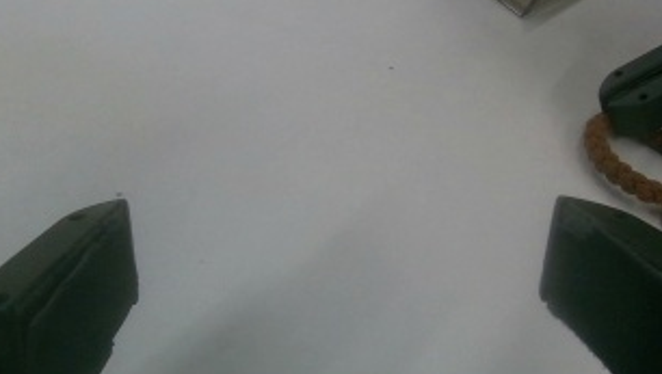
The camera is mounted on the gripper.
> what depth is the spot at pixel column 171, row 115 at
In this image, the depth of the spot at pixel column 171, row 115 is roughly 6.9 in.
> Report the depth value at the spot at pixel column 572, row 52.
From the lens, the spot at pixel column 572, row 52 is about 10.1 in away.
> is the spot at pixel column 440, row 249 closer than 10 in to the camera
Yes.
> From the viewpoint of this shot, is the spot at pixel column 107, row 245 under 2 in away?
No.
> What's the range from the camera to the spot at pixel column 598, row 364?
The scene depth at the spot at pixel column 598, row 364 is 6.0 in.
> The spot at pixel column 130, row 355 further away than the spot at pixel column 602, row 184?
No.
